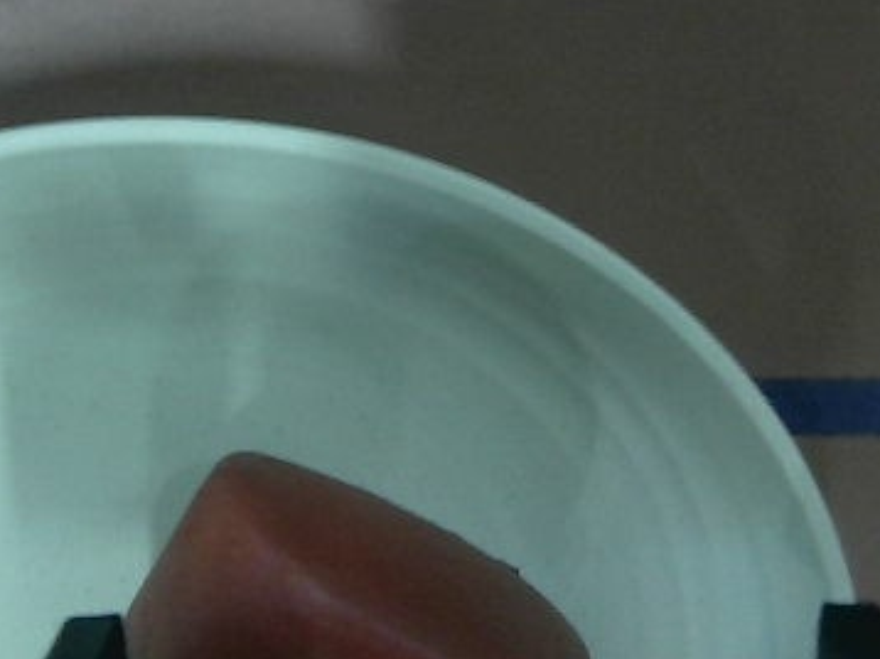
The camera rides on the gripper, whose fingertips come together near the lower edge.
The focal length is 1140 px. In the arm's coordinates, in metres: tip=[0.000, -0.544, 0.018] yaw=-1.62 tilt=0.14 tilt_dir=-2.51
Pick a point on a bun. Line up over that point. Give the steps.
Bun: at (357, 657)
Going straight down, the gripper lands at: (463, 642)
Gap right in the image ≈ -0.017 m
Gap up in the image ≈ 0.011 m
Image right, in the arm's axes = (cos(yaw), sin(yaw)) = (cos(-1.62), sin(-1.62)) = (-0.049, -0.999)
Image up, in the arm's axes = (-sin(yaw), cos(yaw)) = (0.999, -0.049)
Move = gap right * image right + gap up * image up = -0.017 * (-0.049, -0.999) + 0.011 * (0.999, -0.049) = (0.012, 0.016) m
Goal = tip + move = (0.000, -0.544) + (0.012, 0.016) = (0.012, -0.528) m
Length of the move = sqrt(0.012^2 + 0.016^2) = 0.02000 m
Already lined up (within 0.02 m)? 0.02000 >= 0.02, so no
